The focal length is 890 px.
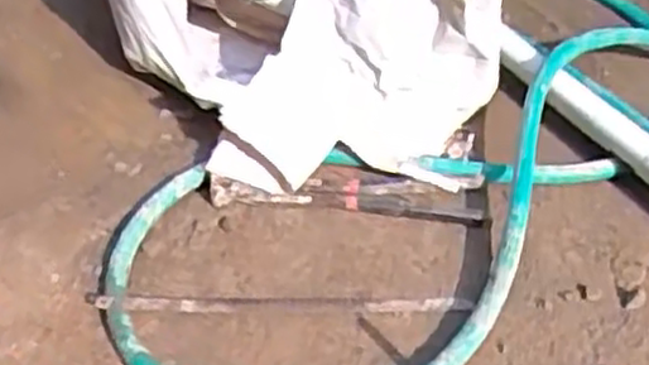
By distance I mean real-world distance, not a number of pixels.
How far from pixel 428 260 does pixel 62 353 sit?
1.006 ft

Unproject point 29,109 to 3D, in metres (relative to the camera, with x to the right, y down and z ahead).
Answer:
(-0.306, -0.076, 0.911)

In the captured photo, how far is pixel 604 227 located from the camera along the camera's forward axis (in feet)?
2.620

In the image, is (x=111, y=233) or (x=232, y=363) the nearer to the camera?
(x=232, y=363)

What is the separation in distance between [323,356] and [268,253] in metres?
0.114

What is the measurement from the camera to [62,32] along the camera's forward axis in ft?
3.290

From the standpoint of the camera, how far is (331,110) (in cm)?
82.5

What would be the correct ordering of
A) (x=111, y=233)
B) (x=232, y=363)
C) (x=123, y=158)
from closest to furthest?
(x=232, y=363) → (x=111, y=233) → (x=123, y=158)

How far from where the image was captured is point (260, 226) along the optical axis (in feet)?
2.580

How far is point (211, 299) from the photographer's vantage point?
2.368 feet

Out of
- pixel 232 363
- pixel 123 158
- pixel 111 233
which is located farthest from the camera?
pixel 123 158

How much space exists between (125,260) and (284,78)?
224 mm

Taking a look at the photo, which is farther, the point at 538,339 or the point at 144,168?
the point at 144,168

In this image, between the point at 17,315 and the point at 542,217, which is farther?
the point at 542,217

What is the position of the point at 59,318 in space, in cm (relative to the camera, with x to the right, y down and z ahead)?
(-20.7, 10.6, 70.1)

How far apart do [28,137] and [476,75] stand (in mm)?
452

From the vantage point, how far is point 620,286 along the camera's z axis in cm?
75.8

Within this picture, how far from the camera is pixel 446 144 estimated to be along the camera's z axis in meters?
0.861

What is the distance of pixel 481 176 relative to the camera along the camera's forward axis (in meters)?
0.824

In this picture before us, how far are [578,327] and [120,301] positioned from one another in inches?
14.37

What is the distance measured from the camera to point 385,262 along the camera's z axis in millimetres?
769

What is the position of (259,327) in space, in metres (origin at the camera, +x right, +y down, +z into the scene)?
(-0.052, 0.114, 0.708)

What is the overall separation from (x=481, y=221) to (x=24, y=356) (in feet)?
1.304
